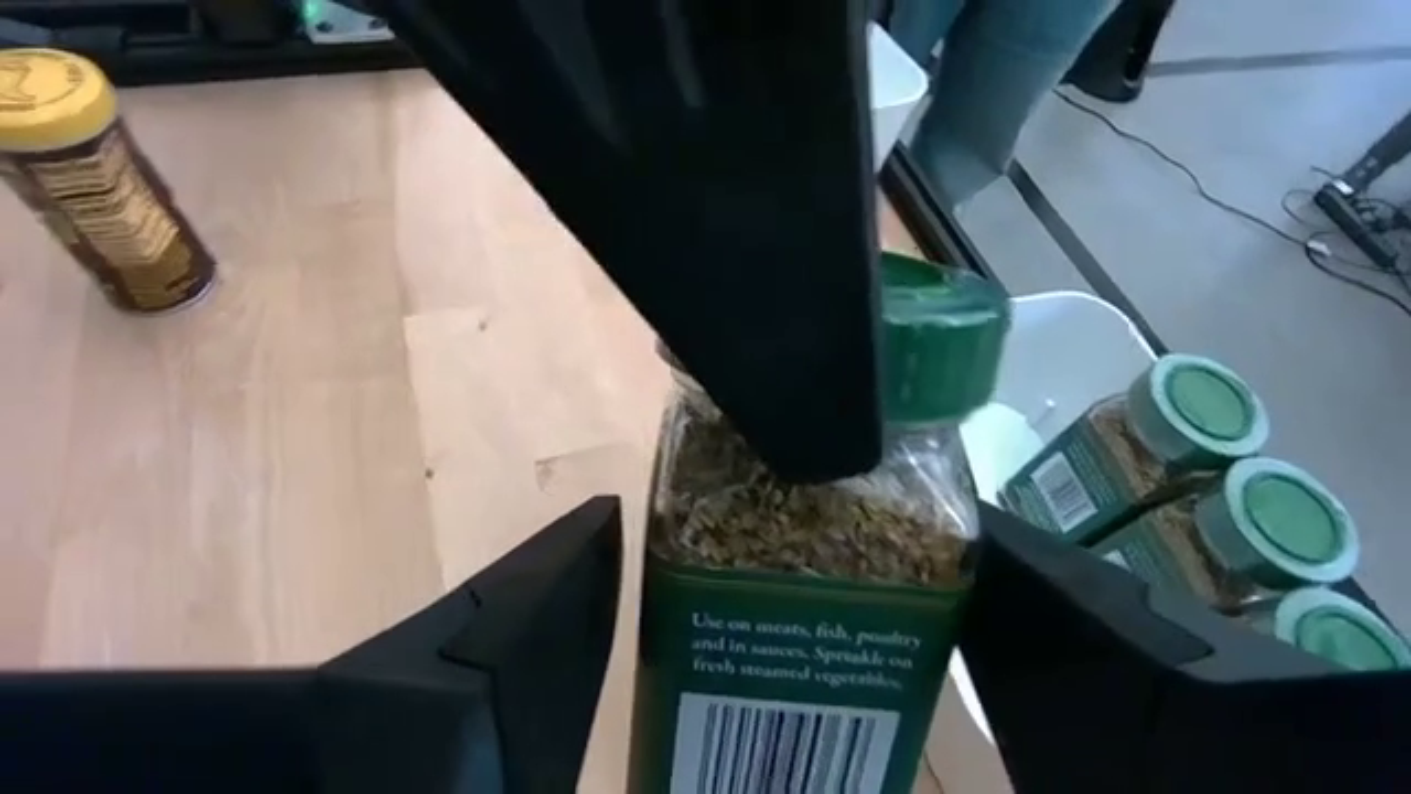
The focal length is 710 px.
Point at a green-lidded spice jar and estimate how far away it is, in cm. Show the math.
Location: (805, 576)
Edges: (648, 507), (973, 554)
Apparent size = √((973 − 648)² + (554 − 507)²) = 328 px
Physical size ≈ 4.1 cm
Depth = focal length × physical size ÷ apparent size = 710 × 4.1 ÷ 328 = 8.9 cm
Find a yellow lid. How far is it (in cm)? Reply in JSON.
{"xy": [56, 89], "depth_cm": 26.7}
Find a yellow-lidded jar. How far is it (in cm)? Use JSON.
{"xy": [76, 168], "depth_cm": 27.7}
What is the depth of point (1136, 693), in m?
0.062
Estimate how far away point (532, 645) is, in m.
0.067
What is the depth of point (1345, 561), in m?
0.225
